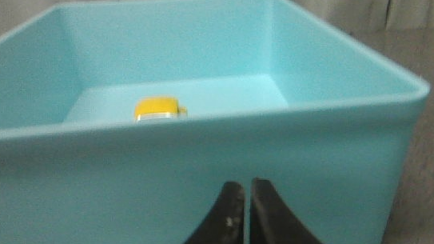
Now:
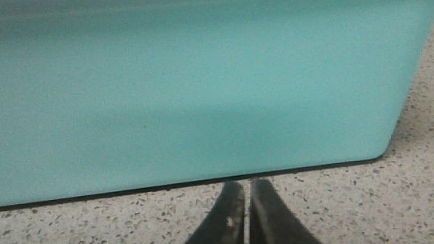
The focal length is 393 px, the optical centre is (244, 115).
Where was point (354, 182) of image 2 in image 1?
out of view
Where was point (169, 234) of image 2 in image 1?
out of view
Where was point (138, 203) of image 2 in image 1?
out of view
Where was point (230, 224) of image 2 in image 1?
on the gripper
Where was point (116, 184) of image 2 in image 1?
out of view
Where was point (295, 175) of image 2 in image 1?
out of view
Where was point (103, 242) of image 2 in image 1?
out of view
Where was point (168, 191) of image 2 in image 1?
out of view
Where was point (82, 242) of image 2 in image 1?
out of view
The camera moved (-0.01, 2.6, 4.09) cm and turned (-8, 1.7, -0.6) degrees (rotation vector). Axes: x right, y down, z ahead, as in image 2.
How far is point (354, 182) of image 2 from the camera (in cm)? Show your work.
In image 1: out of view, so can't triangulate
Depth by eye ≈ 18.6 cm
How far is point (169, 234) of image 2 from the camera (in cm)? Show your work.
In image 1: out of view, so can't triangulate
Depth by eye ≈ 16.6 cm
